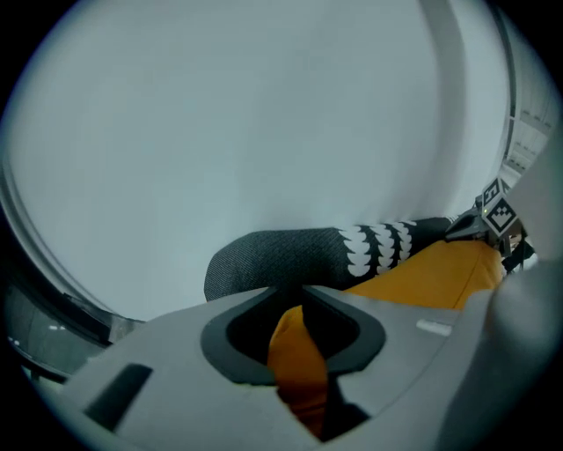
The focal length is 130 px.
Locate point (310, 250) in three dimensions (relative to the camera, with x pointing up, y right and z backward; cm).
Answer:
(-3.5, 3.4, -16.9)

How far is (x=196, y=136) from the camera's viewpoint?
10.1 cm

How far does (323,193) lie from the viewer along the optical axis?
0.159m

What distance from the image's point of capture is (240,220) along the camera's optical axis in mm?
154

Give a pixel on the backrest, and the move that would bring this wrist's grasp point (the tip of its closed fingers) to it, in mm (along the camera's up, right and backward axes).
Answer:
(299, 256), offset (12, 11, -54)

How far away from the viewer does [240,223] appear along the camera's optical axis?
15.6 centimetres

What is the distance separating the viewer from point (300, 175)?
0.142 m

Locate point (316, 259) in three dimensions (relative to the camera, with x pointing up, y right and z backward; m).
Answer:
(-0.046, 0.041, -0.167)

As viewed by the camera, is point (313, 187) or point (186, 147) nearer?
point (186, 147)

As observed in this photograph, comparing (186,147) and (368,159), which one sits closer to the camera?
(186,147)

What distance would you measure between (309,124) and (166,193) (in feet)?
0.560

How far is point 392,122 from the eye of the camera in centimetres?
12.7

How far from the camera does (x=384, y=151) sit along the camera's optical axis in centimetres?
14.7

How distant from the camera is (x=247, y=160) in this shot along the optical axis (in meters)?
0.124

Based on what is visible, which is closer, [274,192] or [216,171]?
[216,171]

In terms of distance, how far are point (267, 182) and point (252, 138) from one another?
47mm

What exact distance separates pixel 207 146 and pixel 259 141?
5.2cm

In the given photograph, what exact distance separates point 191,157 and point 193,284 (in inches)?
8.08
